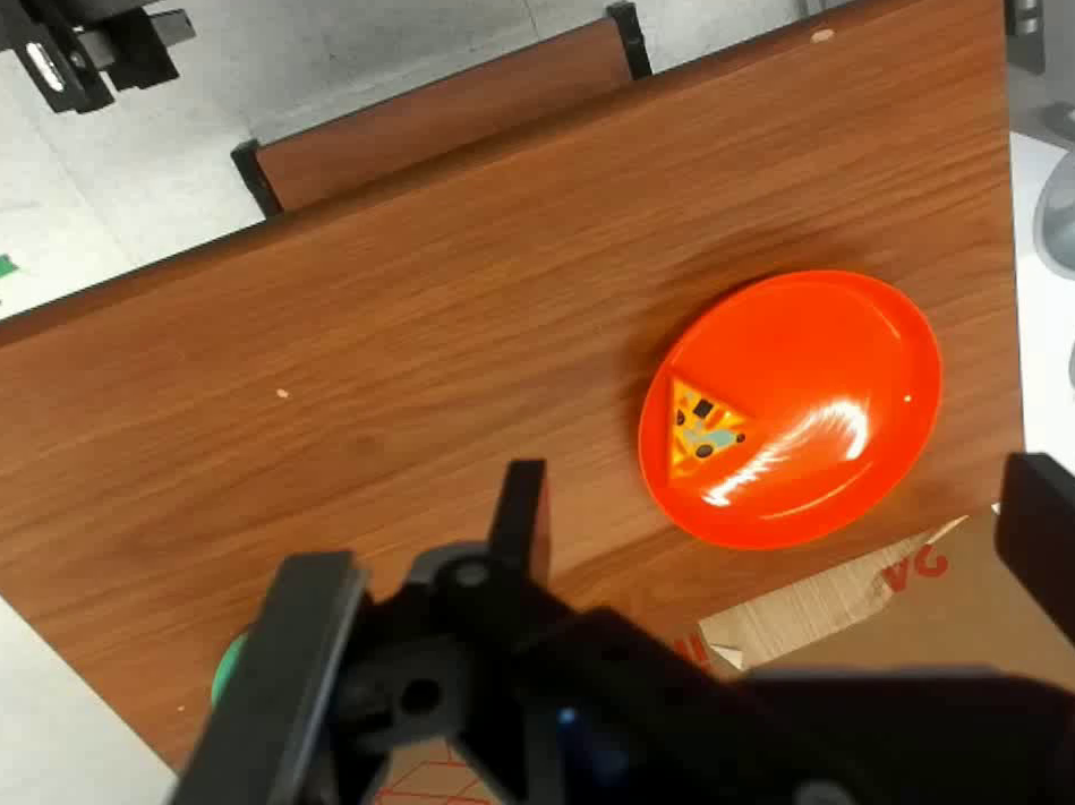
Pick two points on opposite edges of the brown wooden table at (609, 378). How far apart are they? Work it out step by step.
Physical size ≈ 59.0 cm
Opposite edges: (13, 607), (1009, 226)
Size in the image = √((1009 − 13)² + (607 − 226)²) = 1066 px
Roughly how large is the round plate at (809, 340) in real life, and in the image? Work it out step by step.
Physical size ≈ 19.0 cm
Opposite edges: (674, 524), (904, 293)
Size in the image = √((904 − 674)² + (524 − 293)²) = 326 px
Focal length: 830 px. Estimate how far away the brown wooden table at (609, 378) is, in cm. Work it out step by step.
Depth = focal length × physical size ÷ size in the image = 830 × 59.0 ÷ 1066 = 45.9 cm
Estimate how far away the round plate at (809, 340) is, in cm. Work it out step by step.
Depth = focal length × physical size ÷ size in the image = 830 × 19.0 ÷ 326 = 48.4 cm
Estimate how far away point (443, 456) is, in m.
0.469
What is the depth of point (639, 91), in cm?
40.9
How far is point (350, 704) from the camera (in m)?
0.104
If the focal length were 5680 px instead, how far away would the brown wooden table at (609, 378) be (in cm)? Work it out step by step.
Depth = focal length × physical size ÷ size in the image = 5680 × 59.0 ÷ 1066 = 314.4 cm
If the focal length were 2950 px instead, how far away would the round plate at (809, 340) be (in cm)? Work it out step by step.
Depth = focal length × physical size ÷ size in the image = 2950 × 19.0 ÷ 326 = 171.9 cm
